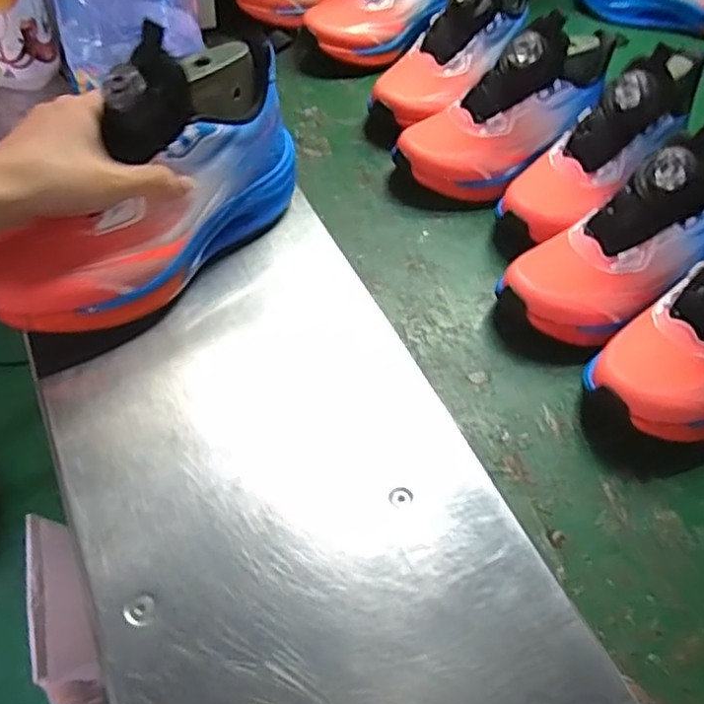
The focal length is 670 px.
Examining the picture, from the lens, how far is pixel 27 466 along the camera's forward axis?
3.982 ft

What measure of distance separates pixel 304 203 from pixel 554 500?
30.8 centimetres

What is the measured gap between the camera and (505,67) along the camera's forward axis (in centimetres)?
59.4

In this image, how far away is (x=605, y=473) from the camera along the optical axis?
45.2cm

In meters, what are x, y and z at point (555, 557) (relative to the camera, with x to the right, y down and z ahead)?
(0.124, 0.126, 0.408)

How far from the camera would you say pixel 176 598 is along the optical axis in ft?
1.17

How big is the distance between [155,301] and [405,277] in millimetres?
210

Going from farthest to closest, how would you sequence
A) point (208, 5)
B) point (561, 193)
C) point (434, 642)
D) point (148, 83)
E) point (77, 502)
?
point (208, 5)
point (561, 193)
point (148, 83)
point (77, 502)
point (434, 642)

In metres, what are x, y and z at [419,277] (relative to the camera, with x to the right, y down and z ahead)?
(0.057, -0.062, 0.564)

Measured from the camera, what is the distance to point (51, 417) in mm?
419

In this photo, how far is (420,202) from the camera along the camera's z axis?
0.63 meters

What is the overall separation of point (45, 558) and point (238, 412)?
2.030 ft

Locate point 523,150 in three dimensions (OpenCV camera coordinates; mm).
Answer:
(157, -185, 620)

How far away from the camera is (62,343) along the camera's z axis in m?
0.43

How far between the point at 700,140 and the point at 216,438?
393 mm

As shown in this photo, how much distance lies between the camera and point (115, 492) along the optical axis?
387 millimetres

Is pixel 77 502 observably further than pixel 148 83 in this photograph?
No

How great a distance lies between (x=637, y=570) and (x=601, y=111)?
369mm

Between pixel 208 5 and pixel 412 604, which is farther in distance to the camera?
pixel 208 5

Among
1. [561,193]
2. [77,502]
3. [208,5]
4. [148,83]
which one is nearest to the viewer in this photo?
[77,502]

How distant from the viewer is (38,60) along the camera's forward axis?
627 mm

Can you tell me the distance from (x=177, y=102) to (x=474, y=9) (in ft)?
1.19
